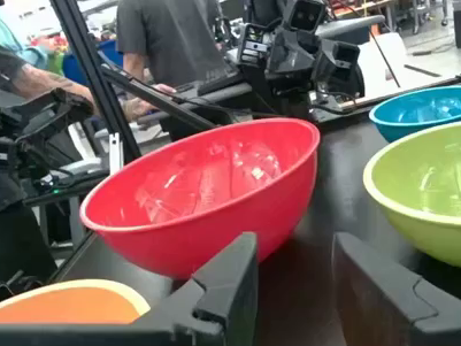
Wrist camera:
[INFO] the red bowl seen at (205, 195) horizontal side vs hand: left
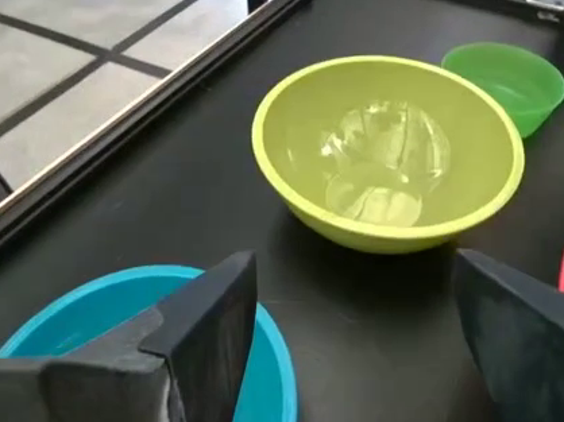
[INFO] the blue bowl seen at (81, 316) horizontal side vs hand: left
